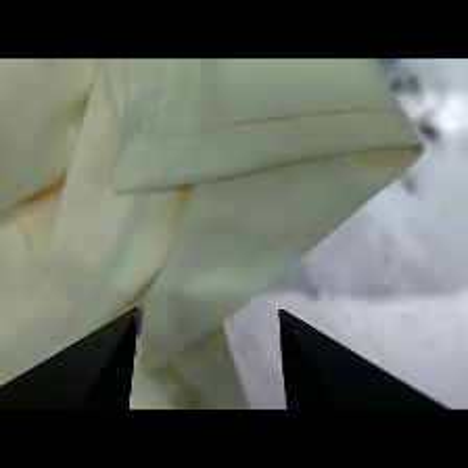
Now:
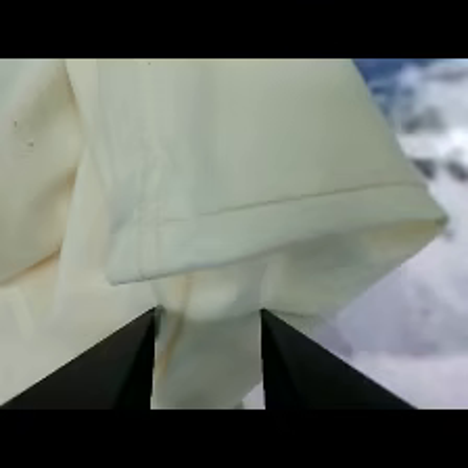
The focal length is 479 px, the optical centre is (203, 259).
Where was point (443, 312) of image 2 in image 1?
[403, 257]
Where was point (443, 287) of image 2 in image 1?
[405, 235]
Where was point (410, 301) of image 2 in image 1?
[375, 247]
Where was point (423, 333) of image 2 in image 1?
[383, 276]
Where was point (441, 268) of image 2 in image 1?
[406, 218]
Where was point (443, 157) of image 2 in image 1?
[419, 118]
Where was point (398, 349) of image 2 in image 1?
[359, 291]
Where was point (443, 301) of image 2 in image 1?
[404, 248]
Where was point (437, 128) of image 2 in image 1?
[417, 92]
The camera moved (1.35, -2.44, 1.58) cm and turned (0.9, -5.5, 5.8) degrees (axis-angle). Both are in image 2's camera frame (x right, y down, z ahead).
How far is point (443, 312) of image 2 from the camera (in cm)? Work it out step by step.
Match in image 1: (403, 257)
Lens distortion: small
Corrected for the turn = (403, 257) rotated by (-0.9, 5.5, -5.8) degrees = (458, 241)
Shift in y = 241 - 312 = -71 px
Pixels from centre = 241 - 259 = -18 px
Depth = (focal length × move down - pixels from centre × move ahead) / shift = (479 × (-2.44) - (-18) × 1.58) / (-71) = (-1168.76 - (-28.44)) / (-71) = -1140.32 / (-71) = 16.1 cm
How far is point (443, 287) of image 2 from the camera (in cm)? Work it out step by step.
Match in image 1: (405, 235)
Lens distortion: small
Corrected for the turn = (405, 235) rotated by (-0.9, 5.5, -5.8) degrees = (458, 218)
Shift in y = 218 - 287 = -69 px
Pixels from centre = 218 - 259 = -41 px
Depth = (focal length × move down - pixels from centre × move ahead) / shift = (479 × (-2.44) - (-41) × 1.58) / (-69) = (-1168.76 - (-64.78)) / (-69) = -1103.98 / (-69) = 16.0 cm
